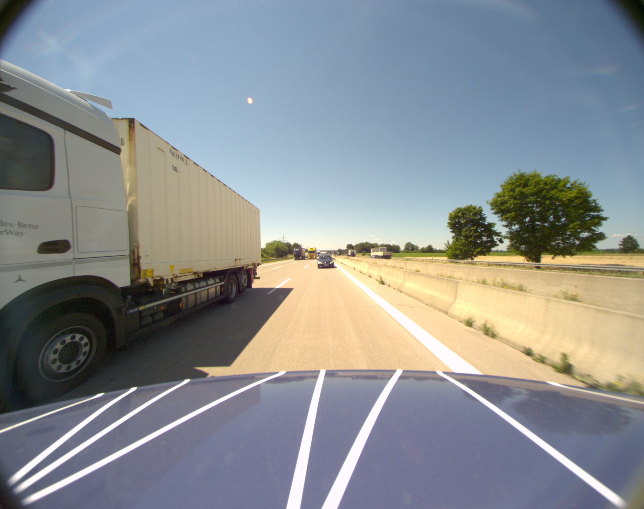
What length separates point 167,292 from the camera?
14.3 feet

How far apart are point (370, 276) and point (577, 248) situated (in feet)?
85.5

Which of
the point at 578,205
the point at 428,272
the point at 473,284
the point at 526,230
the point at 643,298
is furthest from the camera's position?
the point at 526,230

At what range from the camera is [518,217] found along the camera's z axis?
2650 centimetres

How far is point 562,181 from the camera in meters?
25.1

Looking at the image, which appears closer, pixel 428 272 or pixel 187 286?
pixel 187 286

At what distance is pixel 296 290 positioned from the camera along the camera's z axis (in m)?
10.5

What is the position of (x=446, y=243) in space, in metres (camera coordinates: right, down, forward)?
(24.88, -2.62, 45.80)

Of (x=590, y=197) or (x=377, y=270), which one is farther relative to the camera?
(x=590, y=197)

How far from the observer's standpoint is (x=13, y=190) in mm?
2407

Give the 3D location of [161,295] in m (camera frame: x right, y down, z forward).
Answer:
(-3.17, 0.76, 4.45)

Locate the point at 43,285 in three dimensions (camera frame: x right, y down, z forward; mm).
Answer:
(-3031, 304, 2447)

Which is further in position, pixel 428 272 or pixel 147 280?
pixel 428 272

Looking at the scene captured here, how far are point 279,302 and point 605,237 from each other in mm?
36840

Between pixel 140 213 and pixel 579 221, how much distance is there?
39.5 metres

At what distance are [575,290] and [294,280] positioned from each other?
1241 centimetres

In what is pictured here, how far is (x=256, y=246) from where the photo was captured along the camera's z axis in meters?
10.4

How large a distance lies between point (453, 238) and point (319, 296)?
140 ft

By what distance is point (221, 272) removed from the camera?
6671 millimetres

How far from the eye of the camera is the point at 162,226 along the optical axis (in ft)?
14.1

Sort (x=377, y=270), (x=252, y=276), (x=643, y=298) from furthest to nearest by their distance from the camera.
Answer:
(x=377, y=270), (x=252, y=276), (x=643, y=298)

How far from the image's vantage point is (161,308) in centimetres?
436

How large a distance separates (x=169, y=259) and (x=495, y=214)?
3649cm
